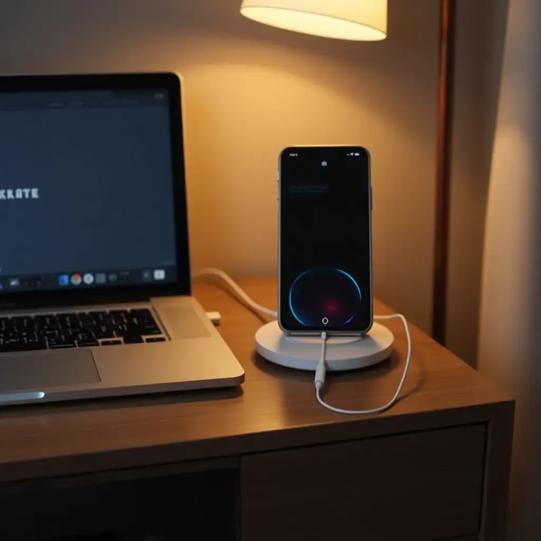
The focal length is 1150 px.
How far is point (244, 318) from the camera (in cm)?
99.8
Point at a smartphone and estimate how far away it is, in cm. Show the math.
Pixel: (325, 240)
Edge pixels: (323, 148), (330, 334)
Size in pixels = sqrt((330 - 323)**2 + (334 - 148)**2) = 186 px
Physical size ~ 14.6 cm
Depth = focal length * physical size / size in pixels = 1150 * 14.6 / 186 = 90.3 cm
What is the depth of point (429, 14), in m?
1.100
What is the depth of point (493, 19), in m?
1.100
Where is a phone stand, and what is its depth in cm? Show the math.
Pixel: (333, 353)
Edge pixels: (256, 347), (390, 350)
Size in pixels = sqrt((390 - 256)**2 + (350 - 347)**2) = 134 px
Physical size ~ 10.4 cm
Depth = focal length * physical size / size in pixels = 1150 * 10.4 / 134 = 89.3 cm
